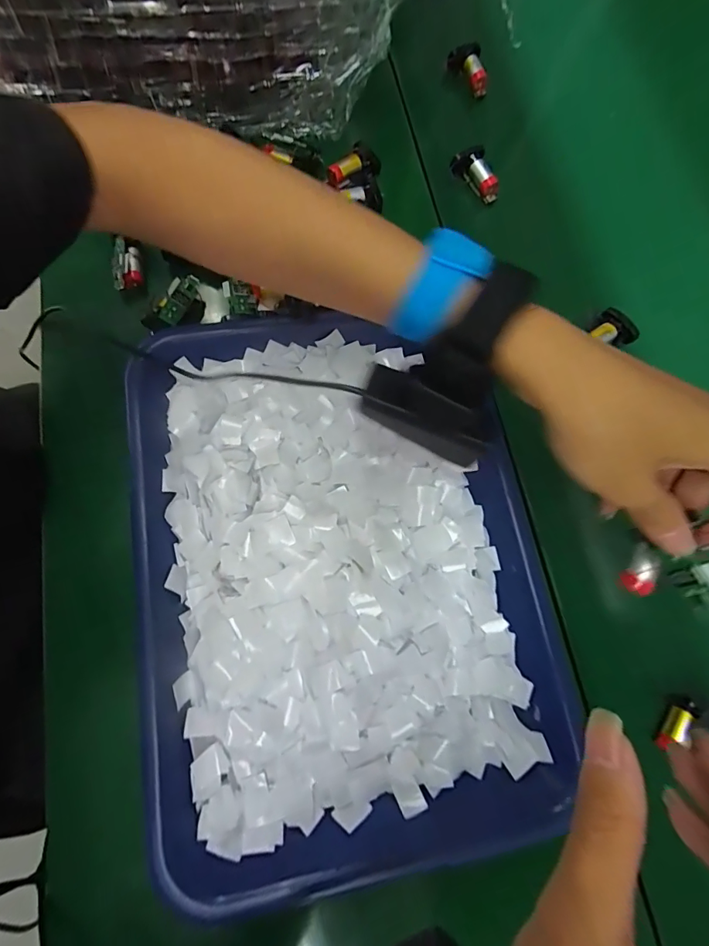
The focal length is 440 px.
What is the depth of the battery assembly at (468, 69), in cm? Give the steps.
Edges: (463, 44), (479, 99)
True size ≈ 5.7 cm
Size in the image = √((479 − 463)² + (99 − 44)²) = 57 px
Distance = focal length × true size ÷ size in the image = 440 × 5.7 ÷ 57 = 44.0 cm
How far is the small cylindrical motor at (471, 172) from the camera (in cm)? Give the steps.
Edges: (463, 150), (489, 205)
True size ≈ 5.6 cm
Size in the image = √((489 − 463)² + (205 − 150)²) = 61 px
Distance = focal length × true size ÷ size in the image = 440 × 5.6 ÷ 61 = 40.4 cm
